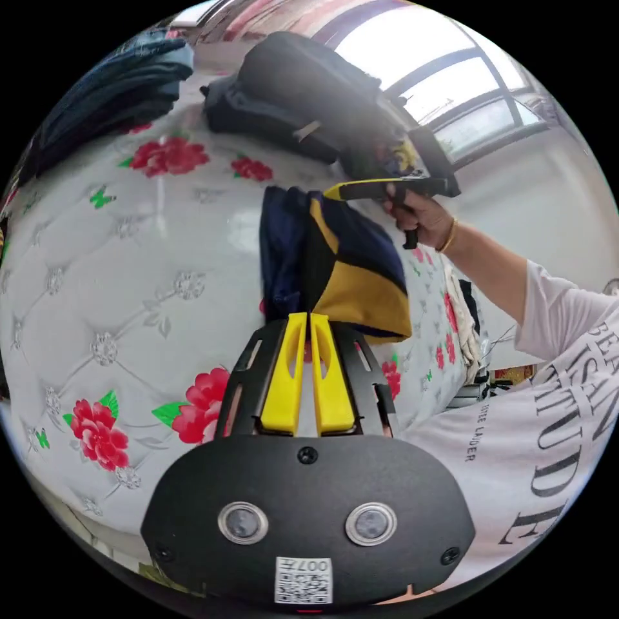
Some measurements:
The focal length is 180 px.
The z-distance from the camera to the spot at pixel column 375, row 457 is 4.5 cm.
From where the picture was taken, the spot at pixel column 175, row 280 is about 18.6 cm away.
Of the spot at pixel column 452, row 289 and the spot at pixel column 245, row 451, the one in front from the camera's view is the spot at pixel column 245, row 451.
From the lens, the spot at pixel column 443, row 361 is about 59.0 cm away.
